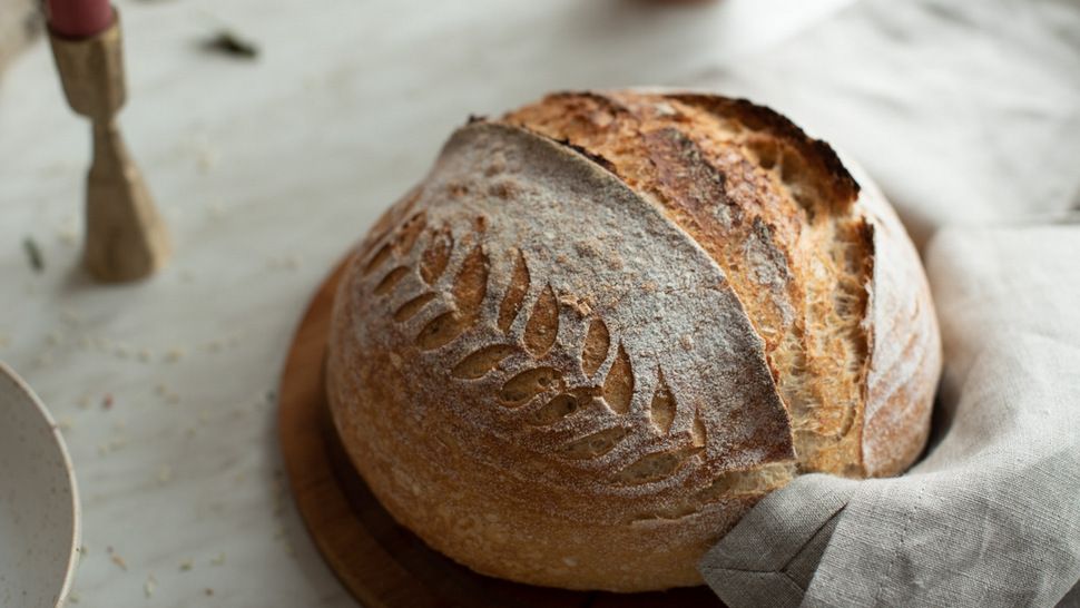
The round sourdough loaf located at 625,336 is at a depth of 0.585 m.
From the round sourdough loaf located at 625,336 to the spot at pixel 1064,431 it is 0.158 m.
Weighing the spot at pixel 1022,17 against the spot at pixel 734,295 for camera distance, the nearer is the spot at pixel 734,295.
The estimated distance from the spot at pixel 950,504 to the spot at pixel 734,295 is 0.103 m.
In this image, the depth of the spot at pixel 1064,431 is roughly 0.590 m.
